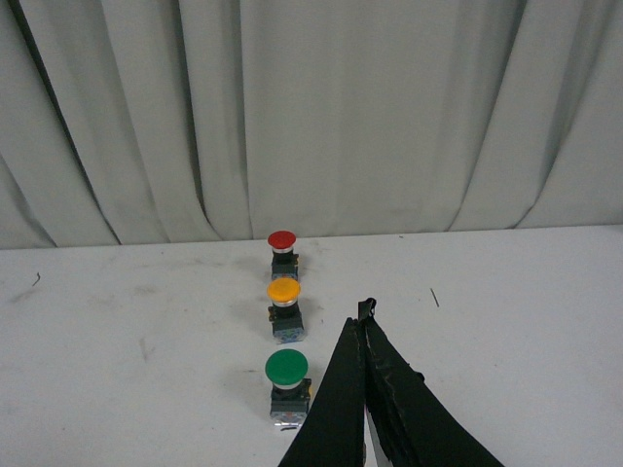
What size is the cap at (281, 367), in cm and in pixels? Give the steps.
Real span ≈ 3.8 cm
Edge pixels: (265, 367), (308, 367)
Span in the image = 308 - 265 = 43 px
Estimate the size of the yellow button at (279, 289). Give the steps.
Real span ≈ 3.7 cm
Edge pixels: (267, 289), (299, 289)
Span in the image = 299 - 267 = 32 px
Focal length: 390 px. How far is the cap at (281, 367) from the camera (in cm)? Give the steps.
Depth = focal length × real span / span in the image = 390 × 3.8 / 43 = 34.5 cm
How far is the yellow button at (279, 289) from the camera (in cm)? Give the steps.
Depth = focal length × real span / span in the image = 390 × 3.7 / 32 = 45.1 cm
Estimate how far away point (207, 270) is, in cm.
60.1
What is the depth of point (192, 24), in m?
0.45
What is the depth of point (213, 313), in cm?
52.0
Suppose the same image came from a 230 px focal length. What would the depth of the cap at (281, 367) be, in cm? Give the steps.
Depth = focal length × real span / span in the image = 230 × 3.8 / 43 = 20.3 cm
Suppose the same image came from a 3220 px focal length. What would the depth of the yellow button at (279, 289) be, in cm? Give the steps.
Depth = focal length × real span / span in the image = 3220 × 3.7 / 32 = 372.3 cm
